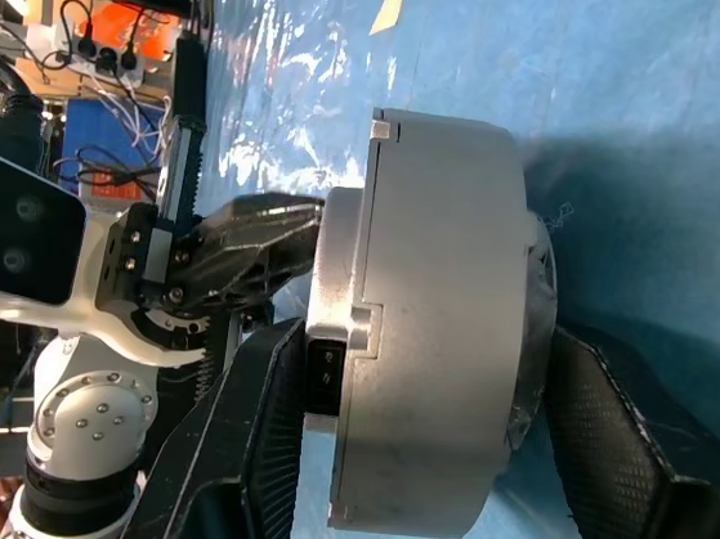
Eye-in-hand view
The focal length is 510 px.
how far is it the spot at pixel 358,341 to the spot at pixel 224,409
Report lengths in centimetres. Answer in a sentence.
The direct distance between the spot at pixel 358,341 and the spot at pixel 224,409 works out to 2.2 centimetres.
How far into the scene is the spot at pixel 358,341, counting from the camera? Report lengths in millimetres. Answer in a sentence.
The spot at pixel 358,341 lies at roughly 78 millimetres from the camera.
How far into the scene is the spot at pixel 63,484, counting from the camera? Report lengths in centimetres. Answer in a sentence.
In this image, the depth of the spot at pixel 63,484 is roughly 26.1 centimetres.
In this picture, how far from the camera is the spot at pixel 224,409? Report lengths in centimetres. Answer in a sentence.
From the lens, the spot at pixel 224,409 is about 7.0 centimetres away.
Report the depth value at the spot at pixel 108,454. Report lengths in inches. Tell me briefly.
The spot at pixel 108,454 sits 10.4 inches from the camera.
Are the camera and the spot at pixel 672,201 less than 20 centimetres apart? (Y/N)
Y
